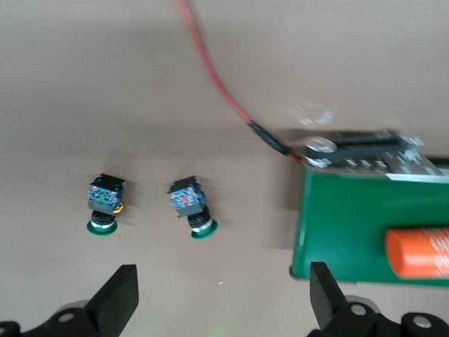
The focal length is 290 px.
Input: gripper to the orange cylinder: go left or go right?
Output: right
Input: How far in front of the end effector tip, along its axis, is the orange cylinder in inches? Roughly is fine. Write numbers in words.
Output: five inches
